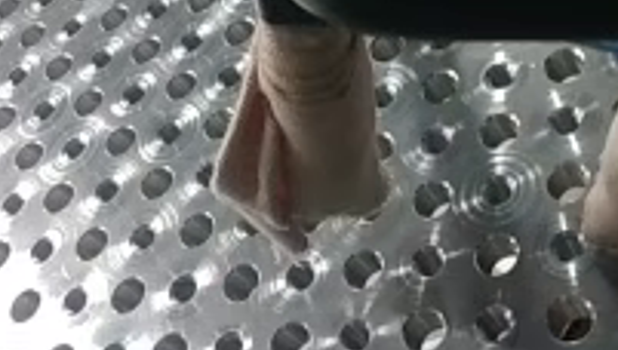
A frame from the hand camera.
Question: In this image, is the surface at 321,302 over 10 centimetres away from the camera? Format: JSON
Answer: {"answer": true}

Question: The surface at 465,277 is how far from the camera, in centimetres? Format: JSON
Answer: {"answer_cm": 17.8}

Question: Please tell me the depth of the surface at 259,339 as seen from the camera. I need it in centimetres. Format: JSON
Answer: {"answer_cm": 19.4}

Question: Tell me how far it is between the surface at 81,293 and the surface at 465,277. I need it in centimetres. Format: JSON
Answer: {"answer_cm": 9.2}

